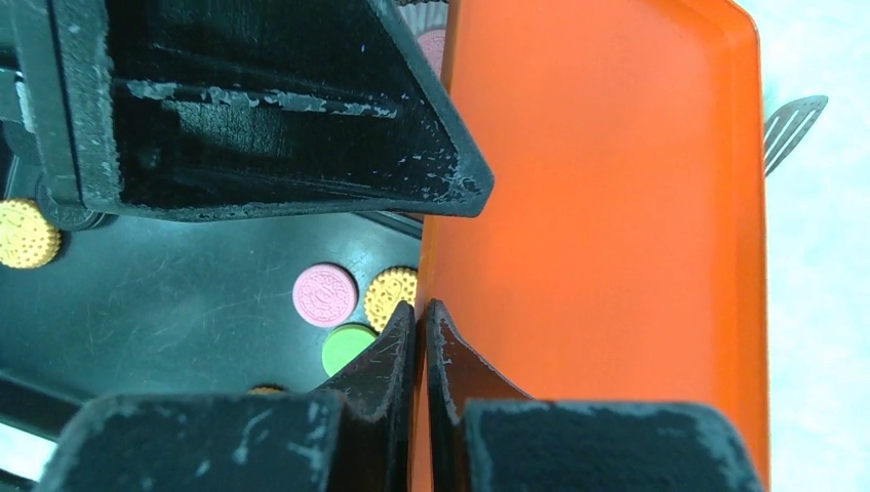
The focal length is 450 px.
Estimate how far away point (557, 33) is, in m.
0.197
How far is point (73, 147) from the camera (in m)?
0.069
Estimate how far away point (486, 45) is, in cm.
17.6
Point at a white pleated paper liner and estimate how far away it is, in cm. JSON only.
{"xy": [433, 19], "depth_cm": 27.4}
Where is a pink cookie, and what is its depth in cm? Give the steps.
Position in the image: (324, 287)
Endpoints: (296, 309), (353, 281)
Apparent span = sqrt((353 - 296)^2 + (309 - 281)^2) = 64 px
Physical span ≈ 4.6 cm
Depth = focal length * physical span / apparent span = 450 * 4.6 / 64 = 32.3 cm
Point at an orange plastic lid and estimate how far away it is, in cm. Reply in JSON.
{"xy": [596, 281], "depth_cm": 19.6}
